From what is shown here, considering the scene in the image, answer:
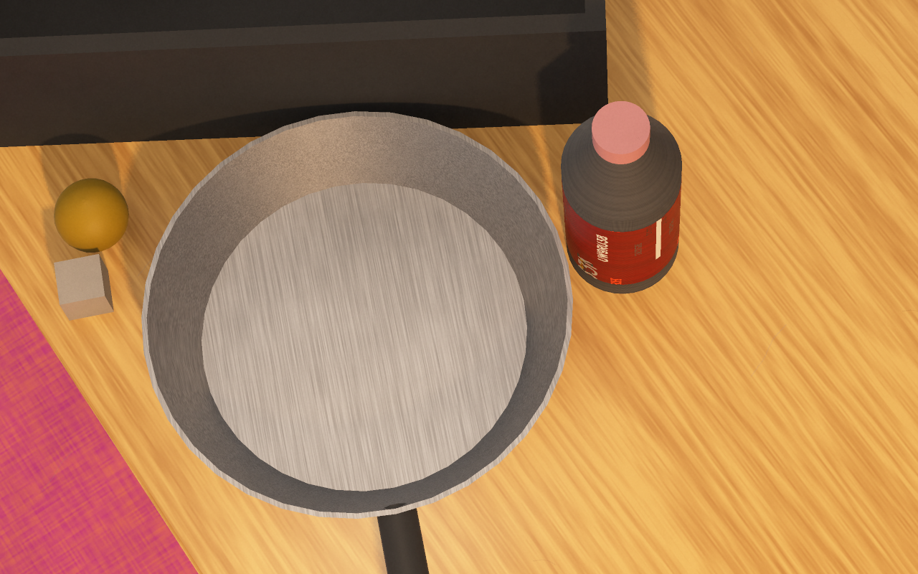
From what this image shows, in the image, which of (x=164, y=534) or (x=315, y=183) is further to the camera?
(x=164, y=534)

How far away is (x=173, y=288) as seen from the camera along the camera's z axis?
4.592 feet

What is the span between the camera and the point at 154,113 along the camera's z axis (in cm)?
143.0

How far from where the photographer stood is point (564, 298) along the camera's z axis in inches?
53.86

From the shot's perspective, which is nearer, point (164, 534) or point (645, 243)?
point (645, 243)

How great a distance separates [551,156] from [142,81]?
0.792ft

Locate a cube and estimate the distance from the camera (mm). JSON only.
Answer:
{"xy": [83, 287], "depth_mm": 1407}

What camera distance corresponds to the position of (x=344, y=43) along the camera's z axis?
1348mm

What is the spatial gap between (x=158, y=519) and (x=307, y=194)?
0.833 meters

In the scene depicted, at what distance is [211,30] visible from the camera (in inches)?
53.32

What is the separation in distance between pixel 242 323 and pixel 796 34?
1.205 ft

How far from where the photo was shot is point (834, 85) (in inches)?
57.05

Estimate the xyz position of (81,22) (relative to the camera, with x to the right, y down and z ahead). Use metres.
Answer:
(-0.228, -0.159, 1.493)

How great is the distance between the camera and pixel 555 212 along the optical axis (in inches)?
56.40

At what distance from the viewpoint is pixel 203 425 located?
1.375 metres

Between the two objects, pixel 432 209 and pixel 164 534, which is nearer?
pixel 432 209

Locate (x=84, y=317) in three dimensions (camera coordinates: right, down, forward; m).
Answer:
(-0.216, 0.018, 1.429)

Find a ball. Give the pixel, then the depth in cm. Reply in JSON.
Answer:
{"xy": [91, 215], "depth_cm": 140.7}

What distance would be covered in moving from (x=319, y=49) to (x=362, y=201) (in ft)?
0.388
